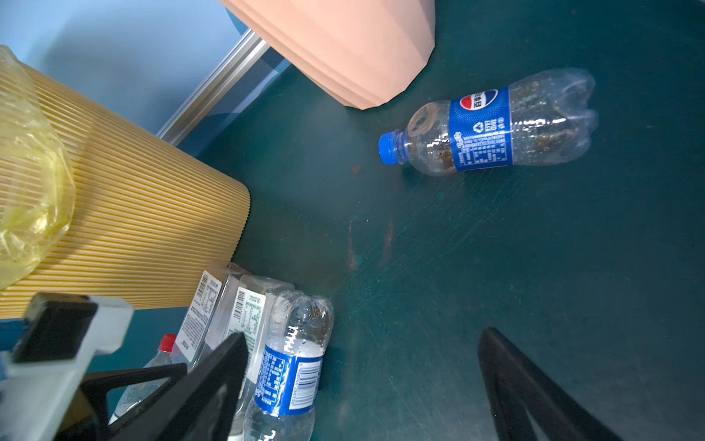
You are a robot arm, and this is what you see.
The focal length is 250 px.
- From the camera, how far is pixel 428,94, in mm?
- 283 mm
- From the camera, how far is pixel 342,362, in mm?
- 243 mm
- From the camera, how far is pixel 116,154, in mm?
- 256 mm
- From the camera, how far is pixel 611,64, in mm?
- 198 mm
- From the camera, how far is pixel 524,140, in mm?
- 172 mm
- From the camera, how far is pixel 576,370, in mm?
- 159 mm
